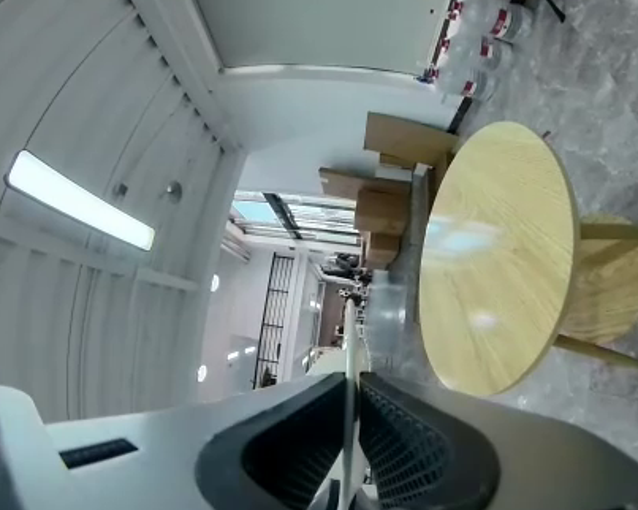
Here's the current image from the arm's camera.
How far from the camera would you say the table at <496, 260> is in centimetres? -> 33 centimetres
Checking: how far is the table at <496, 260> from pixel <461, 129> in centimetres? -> 229 centimetres
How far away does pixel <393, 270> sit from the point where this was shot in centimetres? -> 345 centimetres
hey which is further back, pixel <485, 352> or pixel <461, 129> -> Pixel <461, 129>
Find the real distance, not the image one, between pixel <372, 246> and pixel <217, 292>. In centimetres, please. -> 560 centimetres
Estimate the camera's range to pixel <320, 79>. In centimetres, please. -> 190 centimetres
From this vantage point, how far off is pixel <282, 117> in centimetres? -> 243 centimetres
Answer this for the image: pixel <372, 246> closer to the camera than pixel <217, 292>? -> Yes
